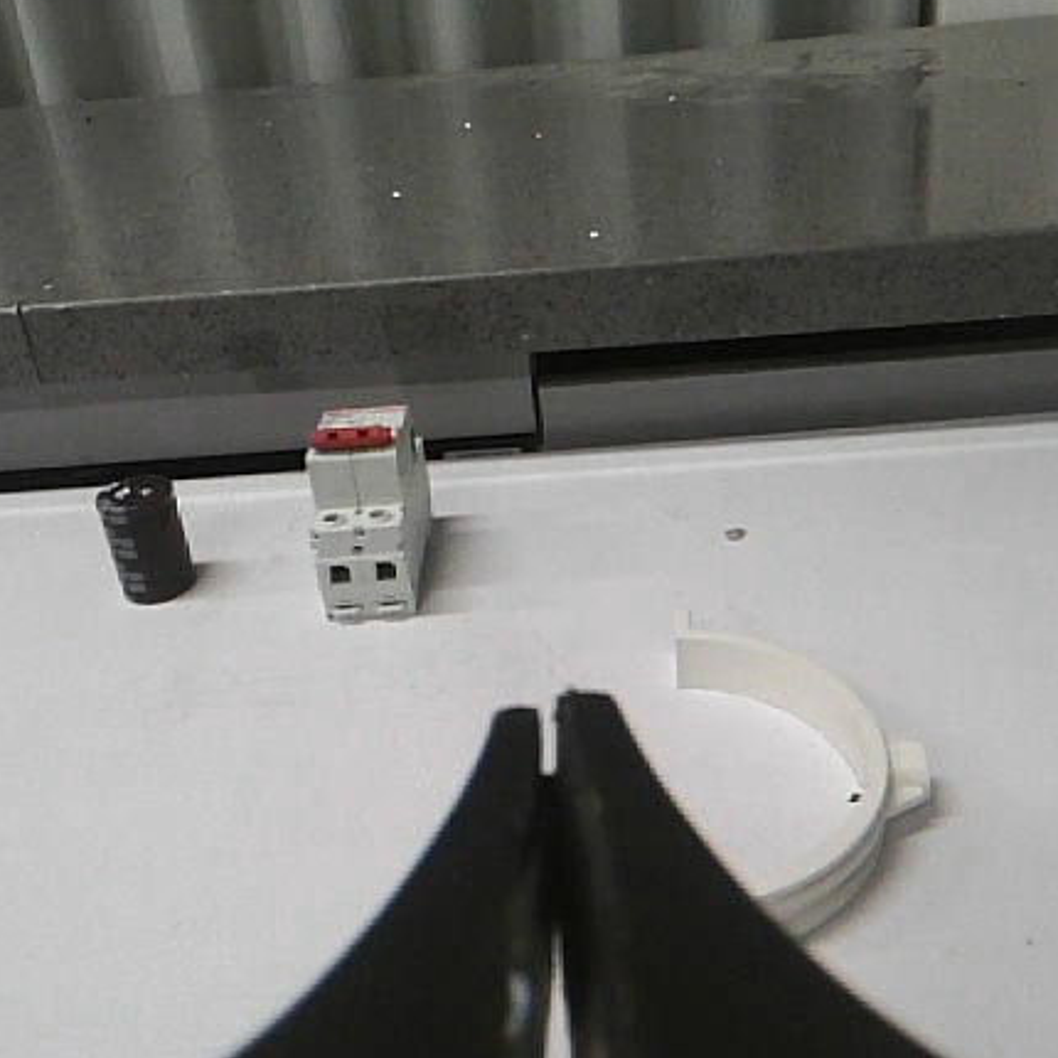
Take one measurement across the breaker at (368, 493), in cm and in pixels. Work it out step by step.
Physical size ≈ 8.2 cm
Edge pixels: (363, 410), (376, 616)
Size in pixels = √((376 − 363)² + (616 − 410)²) = 206 px
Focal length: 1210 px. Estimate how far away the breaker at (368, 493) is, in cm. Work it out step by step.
Depth = focal length × physical size ÷ size in pixels = 1210 × 8.2 ÷ 206 = 48.2 cm
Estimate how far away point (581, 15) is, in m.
1.018
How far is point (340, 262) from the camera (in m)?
0.579
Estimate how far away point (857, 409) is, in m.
0.589
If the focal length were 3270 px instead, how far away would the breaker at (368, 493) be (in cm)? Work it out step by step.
Depth = focal length × physical size ÷ size in pixels = 3270 × 8.2 ÷ 206 = 130.2 cm
